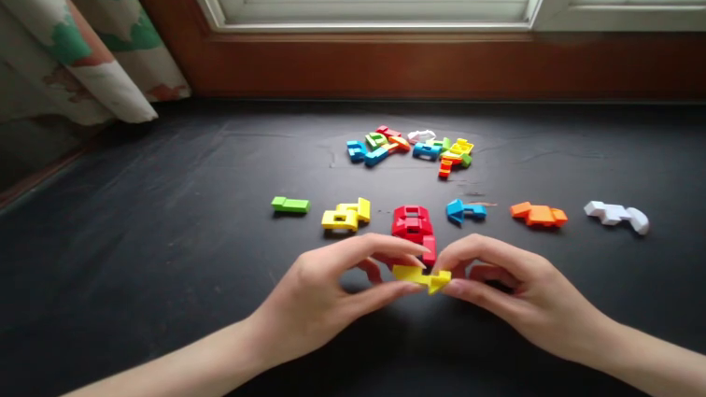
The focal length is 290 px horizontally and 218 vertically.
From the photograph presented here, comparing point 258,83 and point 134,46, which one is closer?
point 134,46

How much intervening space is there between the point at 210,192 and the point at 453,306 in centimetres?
31.1

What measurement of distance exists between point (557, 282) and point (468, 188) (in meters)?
0.185

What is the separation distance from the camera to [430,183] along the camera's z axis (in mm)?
361

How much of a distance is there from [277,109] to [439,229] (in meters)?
0.424

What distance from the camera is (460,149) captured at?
38.3cm

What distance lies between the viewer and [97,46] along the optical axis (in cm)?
36.7

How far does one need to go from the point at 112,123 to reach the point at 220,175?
274 mm

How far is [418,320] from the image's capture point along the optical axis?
244 mm

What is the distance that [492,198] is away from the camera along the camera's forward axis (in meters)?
0.332

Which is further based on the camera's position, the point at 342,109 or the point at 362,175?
the point at 342,109

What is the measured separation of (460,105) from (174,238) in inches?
20.21

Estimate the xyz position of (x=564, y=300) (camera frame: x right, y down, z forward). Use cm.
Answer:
(13.6, 8.5, 18.7)

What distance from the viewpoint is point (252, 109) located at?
1.800 feet

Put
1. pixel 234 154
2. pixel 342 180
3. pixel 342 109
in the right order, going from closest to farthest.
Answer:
pixel 342 180 → pixel 234 154 → pixel 342 109

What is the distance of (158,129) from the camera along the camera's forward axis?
0.501 m

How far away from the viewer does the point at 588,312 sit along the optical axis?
18.7 centimetres

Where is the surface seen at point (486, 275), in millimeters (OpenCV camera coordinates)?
(115, 85, 252)

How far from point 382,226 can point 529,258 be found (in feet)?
0.505

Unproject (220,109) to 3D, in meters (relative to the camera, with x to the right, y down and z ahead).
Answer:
(-0.250, -0.228, 0.559)

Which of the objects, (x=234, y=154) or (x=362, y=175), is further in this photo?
(x=234, y=154)

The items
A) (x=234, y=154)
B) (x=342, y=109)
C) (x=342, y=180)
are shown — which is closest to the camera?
(x=342, y=180)

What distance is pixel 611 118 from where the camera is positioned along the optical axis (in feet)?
1.457
